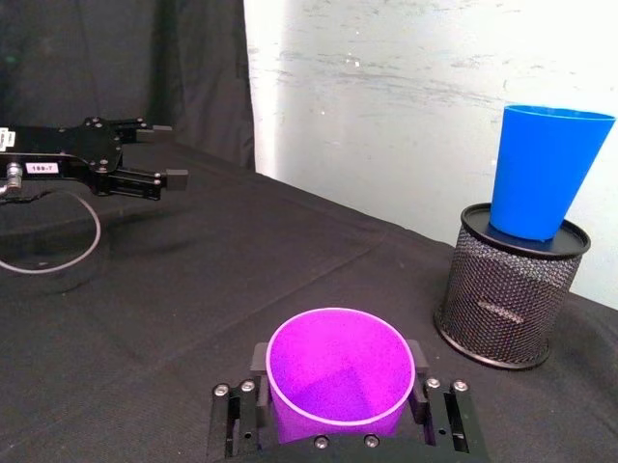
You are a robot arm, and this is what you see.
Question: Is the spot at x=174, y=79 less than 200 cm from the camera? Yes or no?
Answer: yes

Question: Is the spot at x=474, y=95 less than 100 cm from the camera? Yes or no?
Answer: yes

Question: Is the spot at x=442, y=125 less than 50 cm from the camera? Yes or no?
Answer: no

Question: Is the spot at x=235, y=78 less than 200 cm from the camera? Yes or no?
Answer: yes

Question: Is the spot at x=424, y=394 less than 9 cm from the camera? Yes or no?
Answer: no

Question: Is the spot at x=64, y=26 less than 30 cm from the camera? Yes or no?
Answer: no

